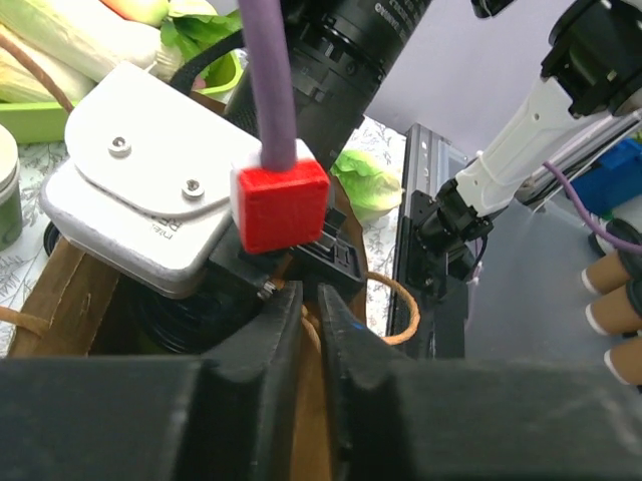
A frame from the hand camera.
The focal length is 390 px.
In terms of distance from the camera, does point (x=586, y=22) exceed point (x=594, y=287)?
Nope.
What depth does the camera see point (x=552, y=122) at?
About 14.8 in.
How far apart are point (x=552, y=122) and point (x=424, y=347) in real space, point to point?
About 12.6 in.
